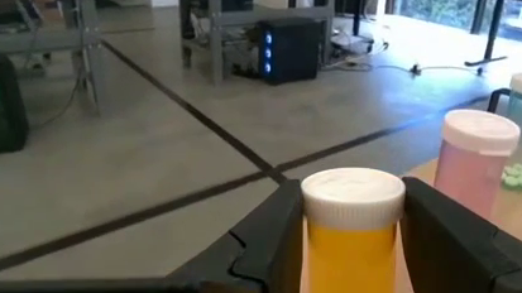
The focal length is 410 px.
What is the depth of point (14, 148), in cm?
206.9
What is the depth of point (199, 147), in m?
2.18
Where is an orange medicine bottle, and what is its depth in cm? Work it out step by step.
Location: (353, 195)
Opposite edges: (309, 259), (394, 259)
Size in pixels = 394 - 309 = 85 px
Real size: about 2.0 cm
Depth = focal length * real size / size in pixels = 410 * 2.0 / 85 = 9.6 cm
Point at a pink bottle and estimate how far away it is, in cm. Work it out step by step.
Location: (479, 134)
Opposite edges: (441, 147), (502, 170)
Size in pixels = sqrt((502 - 441)^2 + (170 - 147)^2) = 65 px
Real size: about 2.2 cm
Depth = focal length * real size / size in pixels = 410 * 2.2 / 65 = 13.9 cm
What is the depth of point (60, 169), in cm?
190.4
